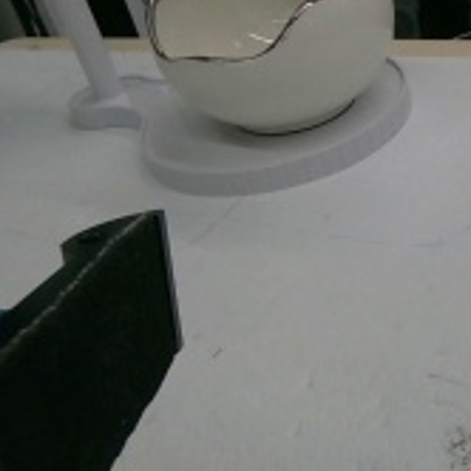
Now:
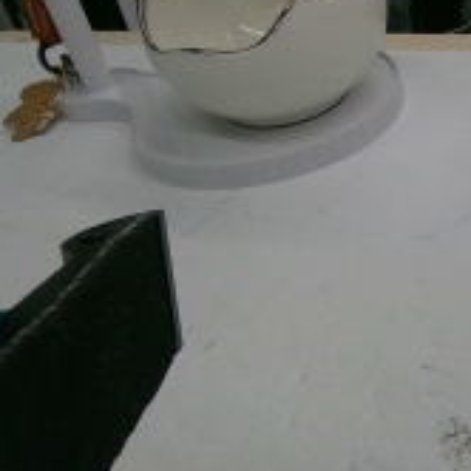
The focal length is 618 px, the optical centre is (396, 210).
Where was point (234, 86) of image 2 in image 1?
[241, 94]
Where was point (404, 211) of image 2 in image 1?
[411, 218]
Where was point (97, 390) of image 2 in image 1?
on the gripper
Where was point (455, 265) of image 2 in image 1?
[462, 272]
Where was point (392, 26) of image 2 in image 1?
[400, 33]
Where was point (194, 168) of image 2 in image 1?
[202, 175]
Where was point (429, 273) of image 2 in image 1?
[436, 281]
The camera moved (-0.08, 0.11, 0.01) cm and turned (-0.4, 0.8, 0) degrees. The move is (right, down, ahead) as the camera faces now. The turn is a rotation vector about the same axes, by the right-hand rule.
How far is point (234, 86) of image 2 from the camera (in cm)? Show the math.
In image 1: (241, 94)
Lens distortion: small
With the camera's turn undone = (241, 94) rotated by (0.4, -0.8, 0) degrees = (232, 89)
Shift in y = 89 − 86 = 3 px, too small to triangulate
Depth ≈ 30.5 cm
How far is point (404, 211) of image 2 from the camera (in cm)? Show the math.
In image 1: (411, 218)
Lens distortion: small
With the camera's turn undone = (411, 218) rotated by (0.4, -0.8, 0) degrees = (402, 214)
Shift in y = 214 − 211 = 3 px, too small to triangulate
Depth ≈ 28.7 cm
